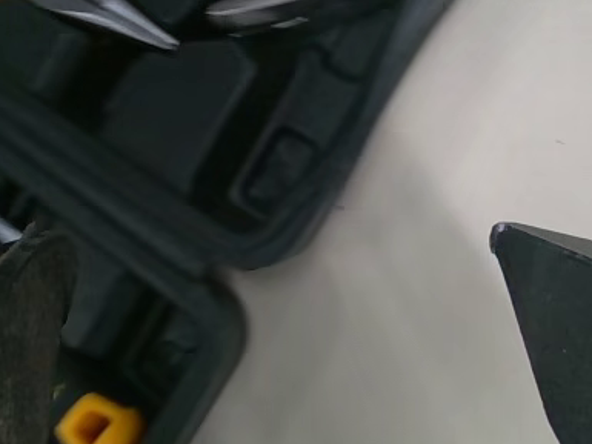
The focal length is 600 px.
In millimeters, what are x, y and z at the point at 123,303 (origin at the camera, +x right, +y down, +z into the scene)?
(-47, 22, 166)

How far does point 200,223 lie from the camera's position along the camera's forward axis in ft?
0.521

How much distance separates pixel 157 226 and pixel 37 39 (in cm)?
6.7

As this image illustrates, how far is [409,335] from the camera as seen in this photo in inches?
6.58

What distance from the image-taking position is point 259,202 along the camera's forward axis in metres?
0.161

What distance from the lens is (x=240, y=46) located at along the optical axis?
0.514 feet

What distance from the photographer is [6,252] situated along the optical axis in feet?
0.248

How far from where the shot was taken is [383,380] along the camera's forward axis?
16.8 centimetres

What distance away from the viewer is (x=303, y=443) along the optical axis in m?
0.173

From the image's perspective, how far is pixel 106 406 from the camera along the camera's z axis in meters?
0.165

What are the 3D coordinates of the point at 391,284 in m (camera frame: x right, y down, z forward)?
(0.025, 0.017, 0.169)

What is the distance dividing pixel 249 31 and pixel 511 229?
0.090 m

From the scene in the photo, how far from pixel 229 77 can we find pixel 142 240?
4.9cm

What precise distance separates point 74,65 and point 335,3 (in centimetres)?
7.5

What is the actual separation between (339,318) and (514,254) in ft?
0.257

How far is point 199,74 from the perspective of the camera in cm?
15.9

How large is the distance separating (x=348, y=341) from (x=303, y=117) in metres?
0.063

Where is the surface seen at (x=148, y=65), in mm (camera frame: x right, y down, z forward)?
(-41, -43, 163)
